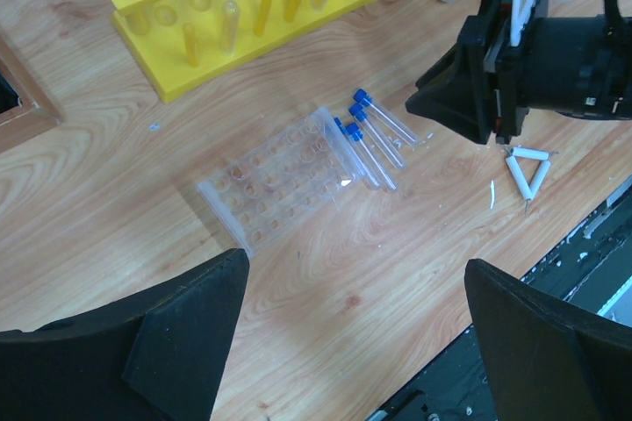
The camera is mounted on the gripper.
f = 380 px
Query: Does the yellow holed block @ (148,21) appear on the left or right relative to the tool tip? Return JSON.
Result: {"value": "left"}
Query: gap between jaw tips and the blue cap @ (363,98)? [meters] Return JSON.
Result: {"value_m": 0.269}
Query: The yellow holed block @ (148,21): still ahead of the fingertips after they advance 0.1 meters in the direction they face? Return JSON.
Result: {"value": true}
